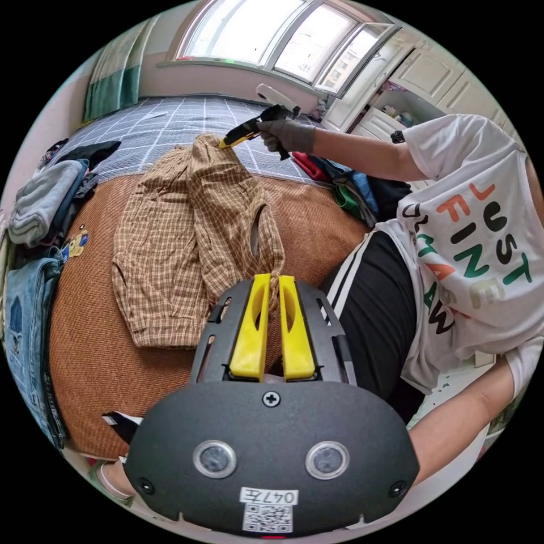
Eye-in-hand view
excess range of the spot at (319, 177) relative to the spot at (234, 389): 597 mm.
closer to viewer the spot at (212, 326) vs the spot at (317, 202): The spot at (212, 326).
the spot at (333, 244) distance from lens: 492 mm.
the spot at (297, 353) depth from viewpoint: 68 mm.
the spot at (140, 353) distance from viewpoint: 185 mm.
